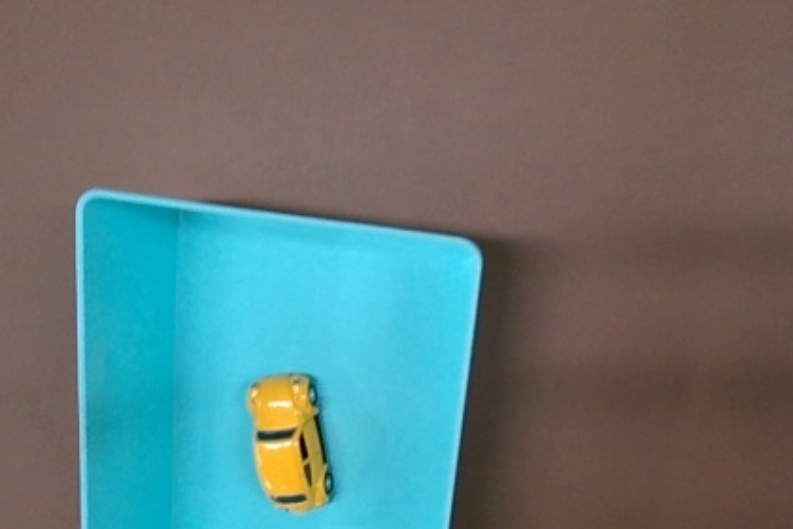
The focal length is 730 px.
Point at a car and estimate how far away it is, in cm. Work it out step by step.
Location: (291, 443)
Endpoints: (274, 376), (301, 513)
Apparent size = √((301 - 274)² + (513 - 376)²) = 140 px
Physical size ≈ 10.3 cm
Depth = focal length × physical size / apparent size = 730 × 10.3 / 140 = 53.7 cm
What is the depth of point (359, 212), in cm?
51.5
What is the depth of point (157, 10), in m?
0.495
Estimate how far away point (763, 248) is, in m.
0.500
